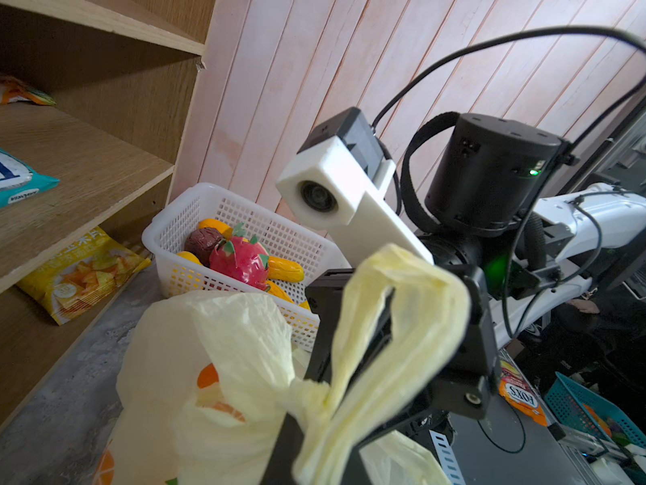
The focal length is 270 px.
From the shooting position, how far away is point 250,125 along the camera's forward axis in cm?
58.2

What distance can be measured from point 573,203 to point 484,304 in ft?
0.87

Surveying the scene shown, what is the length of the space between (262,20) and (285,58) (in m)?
0.07

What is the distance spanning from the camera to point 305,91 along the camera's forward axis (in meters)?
0.56

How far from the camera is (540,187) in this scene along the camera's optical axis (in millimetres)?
177

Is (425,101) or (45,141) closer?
(45,141)

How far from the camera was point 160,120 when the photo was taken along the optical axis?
363mm

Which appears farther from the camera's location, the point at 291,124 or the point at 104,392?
the point at 291,124

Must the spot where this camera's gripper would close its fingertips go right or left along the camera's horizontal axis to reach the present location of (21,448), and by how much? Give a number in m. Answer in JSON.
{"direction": "left", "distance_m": 0.261}

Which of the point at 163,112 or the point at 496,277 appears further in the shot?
the point at 163,112

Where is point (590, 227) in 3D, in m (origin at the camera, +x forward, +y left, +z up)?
(0.284, -0.269, 0.014)

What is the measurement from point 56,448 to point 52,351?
0.09 m

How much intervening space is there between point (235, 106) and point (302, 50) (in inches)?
6.55

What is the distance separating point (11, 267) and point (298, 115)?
512mm

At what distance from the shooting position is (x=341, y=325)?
0.251 feet

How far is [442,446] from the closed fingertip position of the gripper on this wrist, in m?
0.51

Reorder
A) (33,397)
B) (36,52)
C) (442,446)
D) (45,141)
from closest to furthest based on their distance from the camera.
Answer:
(33,397), (45,141), (36,52), (442,446)

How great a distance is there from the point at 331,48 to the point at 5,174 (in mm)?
518

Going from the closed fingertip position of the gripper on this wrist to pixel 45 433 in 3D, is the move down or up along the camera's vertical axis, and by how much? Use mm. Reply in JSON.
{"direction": "down", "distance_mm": 112}

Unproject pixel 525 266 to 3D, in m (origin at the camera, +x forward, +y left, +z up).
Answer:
(0.214, -0.155, -0.018)

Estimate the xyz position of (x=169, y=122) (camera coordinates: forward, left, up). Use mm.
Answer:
(365, 208, 152)

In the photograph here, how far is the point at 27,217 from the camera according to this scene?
0.664ft

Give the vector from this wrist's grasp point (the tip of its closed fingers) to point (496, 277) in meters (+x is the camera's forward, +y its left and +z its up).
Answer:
(0.124, -0.139, 0.028)

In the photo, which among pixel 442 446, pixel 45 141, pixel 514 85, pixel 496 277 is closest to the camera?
pixel 496 277

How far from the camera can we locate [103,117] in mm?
355

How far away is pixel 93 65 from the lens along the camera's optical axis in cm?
32.9

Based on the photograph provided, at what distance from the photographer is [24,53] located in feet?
1.04
